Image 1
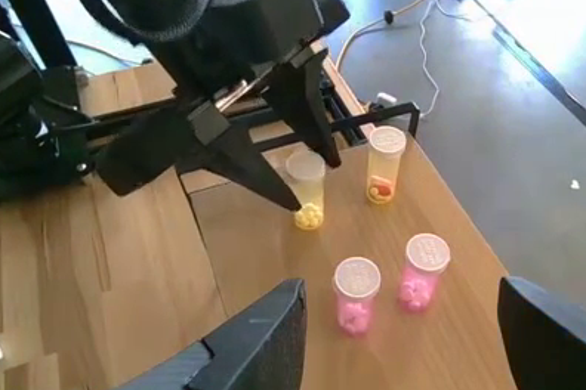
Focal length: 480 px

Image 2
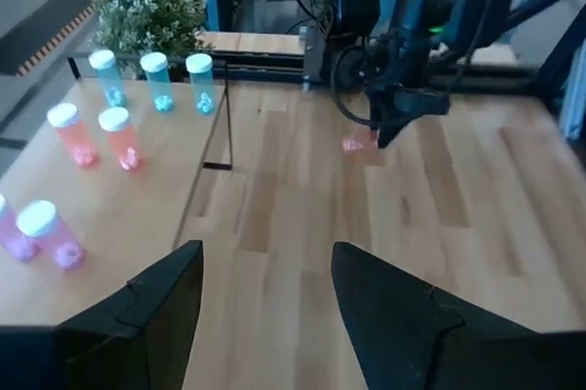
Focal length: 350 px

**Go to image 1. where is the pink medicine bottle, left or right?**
right

